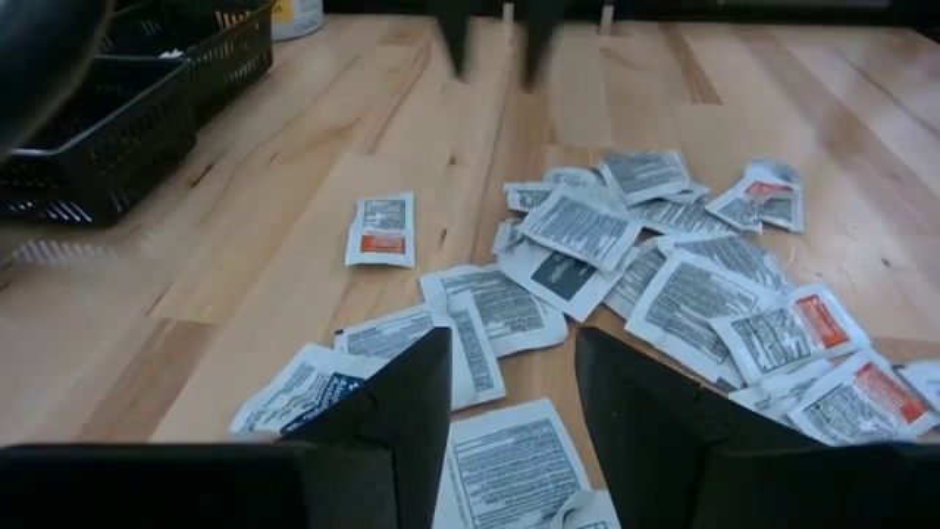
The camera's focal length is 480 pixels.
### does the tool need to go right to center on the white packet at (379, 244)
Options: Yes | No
No

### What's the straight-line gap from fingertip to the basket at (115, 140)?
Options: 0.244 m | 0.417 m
0.244 m

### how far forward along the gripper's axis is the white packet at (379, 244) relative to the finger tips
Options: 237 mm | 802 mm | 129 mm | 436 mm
129 mm

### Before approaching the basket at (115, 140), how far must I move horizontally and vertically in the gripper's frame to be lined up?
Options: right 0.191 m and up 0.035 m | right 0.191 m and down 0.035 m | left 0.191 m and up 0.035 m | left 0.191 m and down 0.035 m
left 0.191 m and up 0.035 m

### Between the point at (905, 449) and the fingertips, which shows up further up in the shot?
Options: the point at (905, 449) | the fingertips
the fingertips

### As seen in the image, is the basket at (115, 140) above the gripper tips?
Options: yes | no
yes

